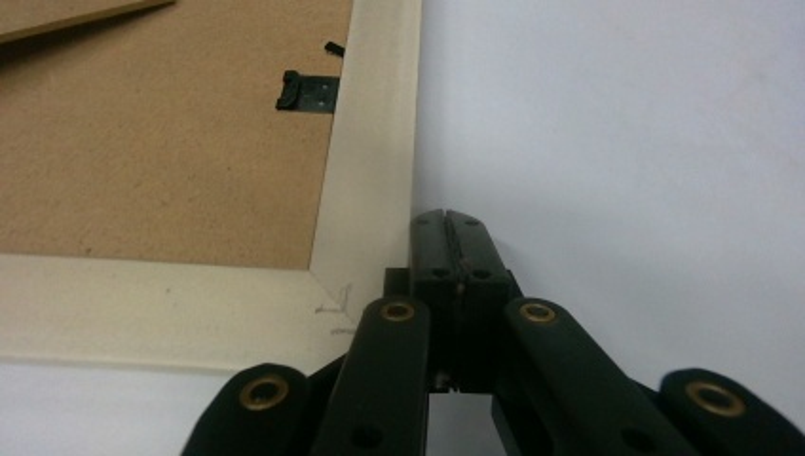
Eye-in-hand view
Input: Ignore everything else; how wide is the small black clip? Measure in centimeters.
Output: ~1.9 centimetres.
